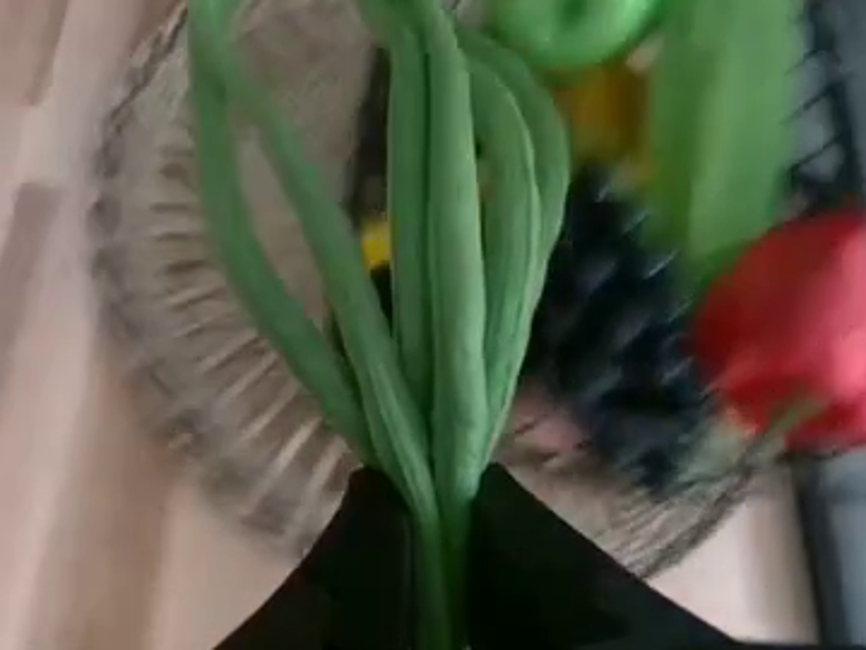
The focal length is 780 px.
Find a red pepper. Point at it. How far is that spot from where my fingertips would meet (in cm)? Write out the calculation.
Where the fingertips would meet: at (433, 498), depth ≈ 10.9 cm
Red pepper: at (809, 321), depth ≈ 25.9 cm
Ahead = object depth - fingertip depth = 25.9 - 10.9 = 15.0 cm
Right of the fingertips ≈ 14.0 cm
Down from the fingertips ≈ -3.3 cm
Straight-line distance = √(ahead² + right² + down²) = √(15.0² + 14.0² + (-3.3)²) = 20.8 cm
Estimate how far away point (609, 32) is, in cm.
33.0
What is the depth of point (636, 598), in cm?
6.8
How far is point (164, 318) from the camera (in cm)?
33.0
